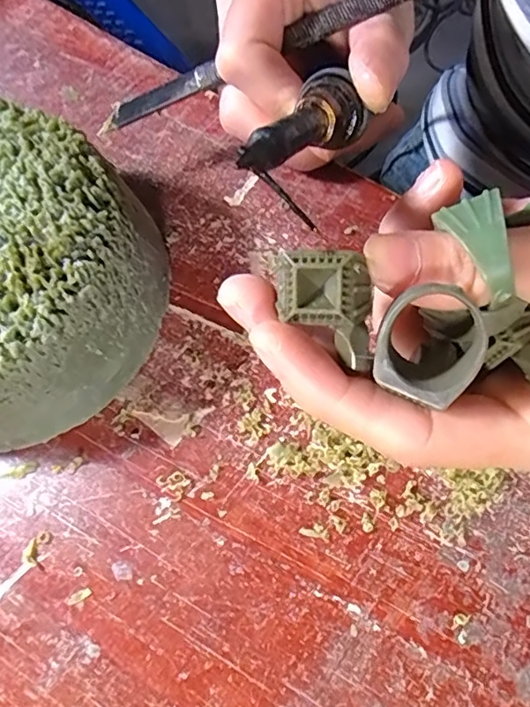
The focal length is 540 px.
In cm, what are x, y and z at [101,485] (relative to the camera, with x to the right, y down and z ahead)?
(-5.0, 4.2, 17.5)

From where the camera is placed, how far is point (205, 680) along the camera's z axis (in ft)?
0.493

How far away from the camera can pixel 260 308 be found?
12.4cm

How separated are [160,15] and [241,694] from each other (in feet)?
5.275

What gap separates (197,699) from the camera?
0.488ft

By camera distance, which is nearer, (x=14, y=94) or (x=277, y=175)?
(x=277, y=175)

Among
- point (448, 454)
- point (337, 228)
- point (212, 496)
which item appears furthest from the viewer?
point (337, 228)

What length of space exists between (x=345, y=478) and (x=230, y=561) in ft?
0.138

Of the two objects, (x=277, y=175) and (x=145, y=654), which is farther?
(x=277, y=175)

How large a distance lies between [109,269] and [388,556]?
118 millimetres

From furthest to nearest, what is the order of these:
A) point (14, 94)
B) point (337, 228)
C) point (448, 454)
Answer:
point (14, 94) → point (337, 228) → point (448, 454)

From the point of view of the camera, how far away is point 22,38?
260 mm

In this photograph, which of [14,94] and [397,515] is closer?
[397,515]

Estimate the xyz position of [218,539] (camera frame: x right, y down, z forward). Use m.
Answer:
(-0.014, 0.056, 0.164)

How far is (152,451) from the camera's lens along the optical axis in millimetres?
177

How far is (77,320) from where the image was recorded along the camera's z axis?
158 millimetres

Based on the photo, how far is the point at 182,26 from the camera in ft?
4.663

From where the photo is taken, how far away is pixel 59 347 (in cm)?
15.8

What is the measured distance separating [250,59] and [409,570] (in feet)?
0.539

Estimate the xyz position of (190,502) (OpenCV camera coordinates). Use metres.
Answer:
(-0.023, 0.046, 0.169)

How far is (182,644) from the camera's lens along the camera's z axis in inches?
6.08

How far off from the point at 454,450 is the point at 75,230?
0.119m

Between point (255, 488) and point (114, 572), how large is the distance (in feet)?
0.156
